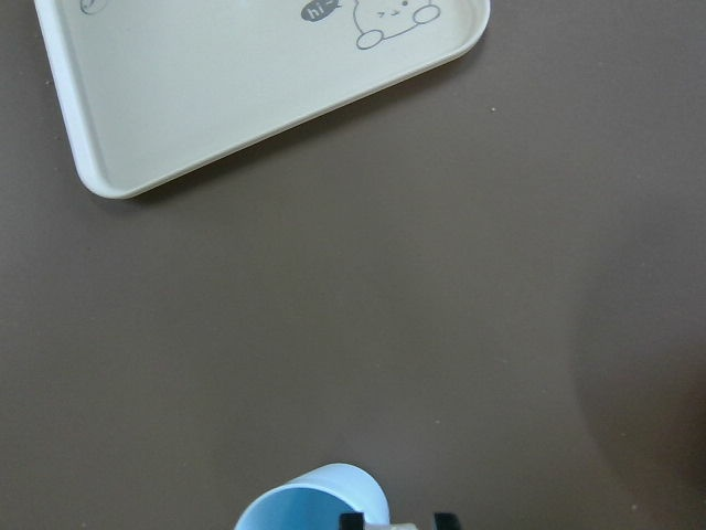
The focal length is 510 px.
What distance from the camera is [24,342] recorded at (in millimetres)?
369

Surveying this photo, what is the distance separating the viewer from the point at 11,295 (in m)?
0.377

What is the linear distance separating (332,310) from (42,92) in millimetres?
289

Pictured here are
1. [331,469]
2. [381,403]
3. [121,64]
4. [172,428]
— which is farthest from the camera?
[121,64]

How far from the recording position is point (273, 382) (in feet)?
1.087

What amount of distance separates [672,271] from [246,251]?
0.264m

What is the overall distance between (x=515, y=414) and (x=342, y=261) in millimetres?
141

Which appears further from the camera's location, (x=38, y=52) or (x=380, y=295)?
(x=38, y=52)

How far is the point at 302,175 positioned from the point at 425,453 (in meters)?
0.195

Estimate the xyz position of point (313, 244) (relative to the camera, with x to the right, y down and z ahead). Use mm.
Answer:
(-27, -13, 339)

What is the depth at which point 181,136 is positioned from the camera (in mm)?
366

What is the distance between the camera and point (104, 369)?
1.163ft

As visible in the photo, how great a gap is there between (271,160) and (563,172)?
191 millimetres

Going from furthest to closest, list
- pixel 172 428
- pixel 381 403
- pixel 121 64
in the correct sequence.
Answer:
pixel 121 64 → pixel 172 428 → pixel 381 403

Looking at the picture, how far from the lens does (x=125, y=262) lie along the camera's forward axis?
14.29 inches

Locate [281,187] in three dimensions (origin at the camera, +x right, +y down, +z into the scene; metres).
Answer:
(-0.050, -0.052, 0.349)

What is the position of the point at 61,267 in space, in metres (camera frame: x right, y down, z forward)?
(-0.214, 0.003, 0.372)

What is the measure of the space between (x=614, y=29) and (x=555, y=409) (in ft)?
0.785

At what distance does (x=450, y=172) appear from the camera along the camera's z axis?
1.079 ft

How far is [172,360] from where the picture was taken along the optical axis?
34.6 centimetres

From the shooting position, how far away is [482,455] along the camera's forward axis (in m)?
0.302

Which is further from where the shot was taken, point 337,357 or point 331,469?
point 337,357

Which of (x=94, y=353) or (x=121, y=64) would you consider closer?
(x=94, y=353)
